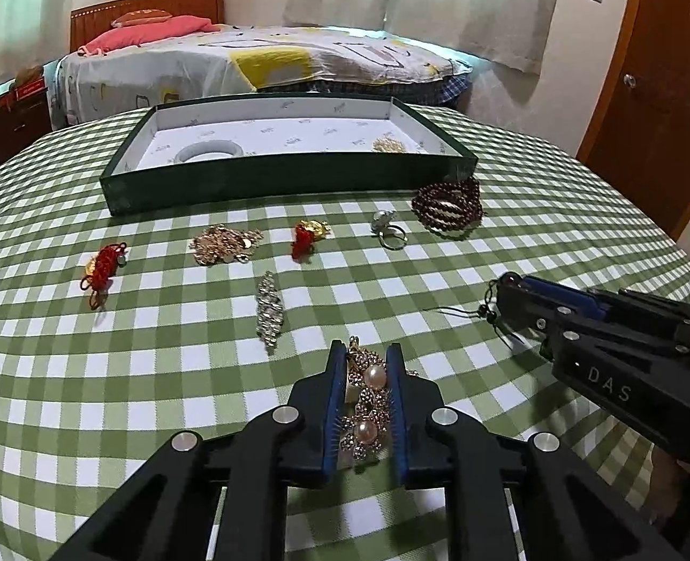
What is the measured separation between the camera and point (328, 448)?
0.228 feet

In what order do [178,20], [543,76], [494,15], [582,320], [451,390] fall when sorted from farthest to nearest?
[178,20] → [543,76] → [494,15] → [451,390] → [582,320]

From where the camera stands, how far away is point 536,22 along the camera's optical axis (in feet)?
3.272

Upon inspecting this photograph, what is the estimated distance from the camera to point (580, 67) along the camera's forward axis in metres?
1.049

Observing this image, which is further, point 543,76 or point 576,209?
point 543,76

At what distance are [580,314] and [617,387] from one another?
5.3cm

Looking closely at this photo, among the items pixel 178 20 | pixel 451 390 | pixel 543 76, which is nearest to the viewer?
pixel 451 390

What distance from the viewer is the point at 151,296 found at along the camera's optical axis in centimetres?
16.4

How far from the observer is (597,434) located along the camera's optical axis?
126 mm

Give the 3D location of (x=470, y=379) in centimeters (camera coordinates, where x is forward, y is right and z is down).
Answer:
(15.0, 6.2, 5.0)

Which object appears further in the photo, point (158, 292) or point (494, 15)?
point (494, 15)

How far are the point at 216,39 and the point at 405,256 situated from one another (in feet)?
3.459

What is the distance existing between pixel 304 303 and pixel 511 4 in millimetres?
1763

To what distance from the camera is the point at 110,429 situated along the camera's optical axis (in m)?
0.107

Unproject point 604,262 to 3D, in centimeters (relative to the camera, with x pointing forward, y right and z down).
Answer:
(24.4, 24.8, -1.6)

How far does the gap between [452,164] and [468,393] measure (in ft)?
0.682

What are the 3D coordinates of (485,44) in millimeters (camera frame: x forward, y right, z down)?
(1236, 687, -1189)

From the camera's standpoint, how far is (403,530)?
97 millimetres

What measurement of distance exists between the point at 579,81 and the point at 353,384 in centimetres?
182.1

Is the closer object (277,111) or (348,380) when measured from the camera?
(348,380)

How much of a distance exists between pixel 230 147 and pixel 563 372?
0.319 meters

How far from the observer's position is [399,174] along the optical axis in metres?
0.267

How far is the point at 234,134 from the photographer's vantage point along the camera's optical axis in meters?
0.335
